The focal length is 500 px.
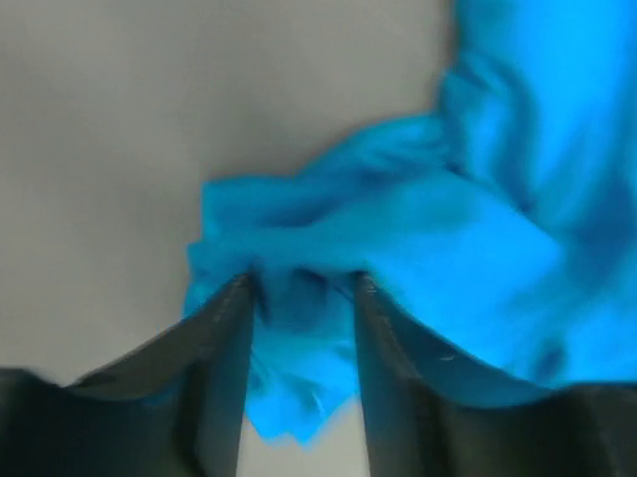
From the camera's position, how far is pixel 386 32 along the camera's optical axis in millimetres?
188

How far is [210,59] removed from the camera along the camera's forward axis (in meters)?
0.180

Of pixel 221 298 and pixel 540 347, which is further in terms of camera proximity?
pixel 540 347

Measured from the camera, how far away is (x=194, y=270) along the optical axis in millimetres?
189

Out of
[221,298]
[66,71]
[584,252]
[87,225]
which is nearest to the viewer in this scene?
[221,298]

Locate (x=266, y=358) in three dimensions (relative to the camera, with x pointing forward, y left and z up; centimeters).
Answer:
(18.1, 1.9, -4.3)

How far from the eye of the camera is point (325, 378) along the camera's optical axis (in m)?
0.189

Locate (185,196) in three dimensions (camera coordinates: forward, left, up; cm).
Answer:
(19.6, 5.3, 1.7)

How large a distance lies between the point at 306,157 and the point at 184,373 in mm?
135

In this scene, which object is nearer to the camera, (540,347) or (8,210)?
(8,210)

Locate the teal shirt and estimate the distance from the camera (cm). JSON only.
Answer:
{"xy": [559, 108], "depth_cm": 19.9}

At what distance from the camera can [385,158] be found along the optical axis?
7.84 inches

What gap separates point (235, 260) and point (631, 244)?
169 mm

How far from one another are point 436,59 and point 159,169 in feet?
0.384

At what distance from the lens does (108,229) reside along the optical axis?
19.5 cm

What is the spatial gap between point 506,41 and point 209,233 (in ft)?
0.440

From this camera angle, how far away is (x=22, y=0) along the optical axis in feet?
0.531

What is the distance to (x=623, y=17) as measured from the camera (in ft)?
0.647
